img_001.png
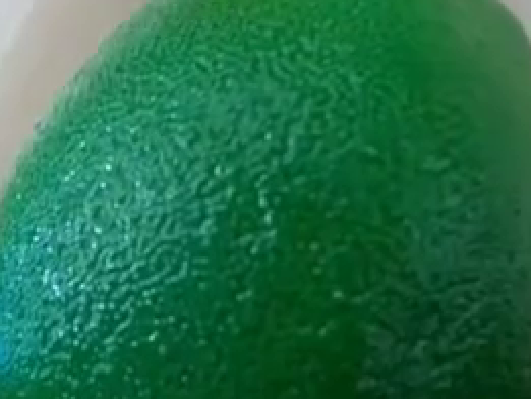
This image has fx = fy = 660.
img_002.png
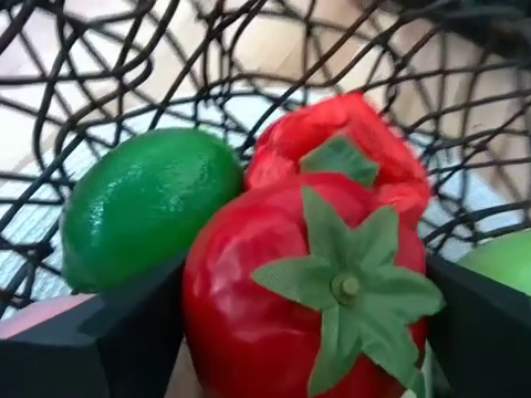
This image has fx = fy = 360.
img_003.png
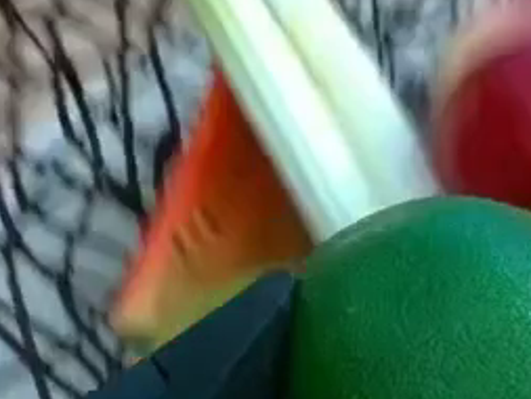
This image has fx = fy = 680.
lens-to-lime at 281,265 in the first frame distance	59 mm
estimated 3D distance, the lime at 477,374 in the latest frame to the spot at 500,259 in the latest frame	16 mm
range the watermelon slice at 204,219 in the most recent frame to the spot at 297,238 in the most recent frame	27 mm
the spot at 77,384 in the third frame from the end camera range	61 mm
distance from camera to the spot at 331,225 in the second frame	80 mm
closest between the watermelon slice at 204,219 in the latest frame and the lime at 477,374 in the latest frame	the lime
